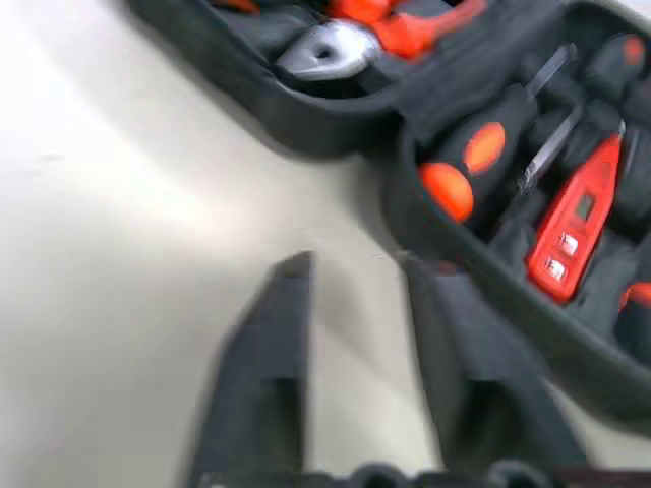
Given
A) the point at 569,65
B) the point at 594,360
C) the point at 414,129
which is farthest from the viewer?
the point at 569,65

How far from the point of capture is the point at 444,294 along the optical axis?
0.236ft

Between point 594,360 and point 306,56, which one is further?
point 306,56

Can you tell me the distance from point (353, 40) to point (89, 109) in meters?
0.095

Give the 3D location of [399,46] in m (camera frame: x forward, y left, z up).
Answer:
(0.154, -0.029, 0.077)

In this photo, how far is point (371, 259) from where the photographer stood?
0.131m

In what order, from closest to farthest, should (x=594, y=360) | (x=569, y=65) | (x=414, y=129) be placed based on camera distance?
(x=594, y=360) → (x=414, y=129) → (x=569, y=65)

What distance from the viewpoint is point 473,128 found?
142 millimetres

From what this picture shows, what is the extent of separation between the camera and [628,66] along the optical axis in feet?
0.627

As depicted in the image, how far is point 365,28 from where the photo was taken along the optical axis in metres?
0.154

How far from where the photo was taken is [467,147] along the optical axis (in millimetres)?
134

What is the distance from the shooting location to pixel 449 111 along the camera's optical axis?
146mm

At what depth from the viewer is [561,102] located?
172mm

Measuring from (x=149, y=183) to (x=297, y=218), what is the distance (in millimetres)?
47

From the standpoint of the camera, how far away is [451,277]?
79 millimetres

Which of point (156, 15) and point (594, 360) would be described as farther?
point (156, 15)

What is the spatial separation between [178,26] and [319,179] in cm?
7.4

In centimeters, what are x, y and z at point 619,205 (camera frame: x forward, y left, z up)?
(14.3, -10.6, 1.5)

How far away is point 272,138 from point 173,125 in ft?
0.111

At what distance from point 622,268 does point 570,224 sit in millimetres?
20

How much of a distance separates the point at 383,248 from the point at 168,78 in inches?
3.99

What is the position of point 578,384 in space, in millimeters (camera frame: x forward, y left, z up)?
(114, -72, -40)
